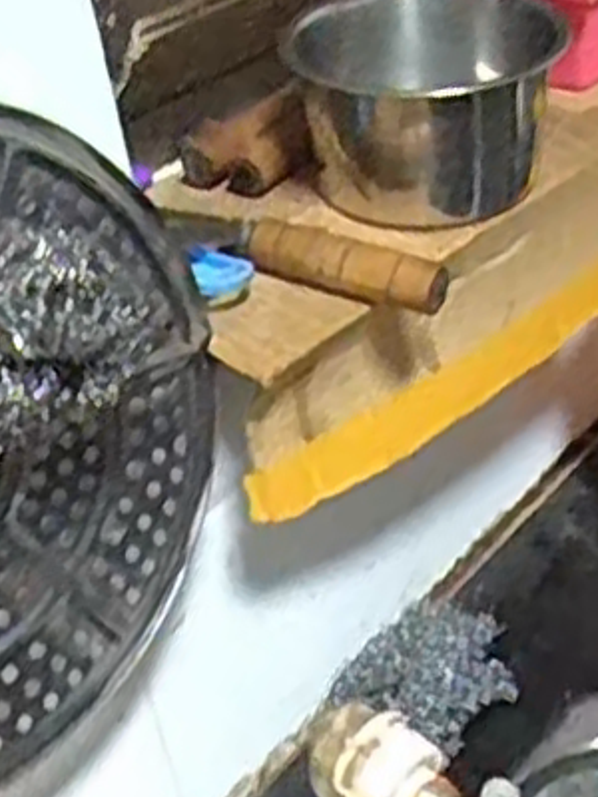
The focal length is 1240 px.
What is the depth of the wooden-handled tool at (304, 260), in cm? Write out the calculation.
Edges: (159, 212), (446, 296)
True size parallel to the image plane ≈ 13.4 cm
Apparent size = √((446 − 159)² + (296 − 212)²) = 299 px
Distance from the camera = focal length × true size ÷ apparent size = 1240 × 13.4 ÷ 299 = 55.6 cm
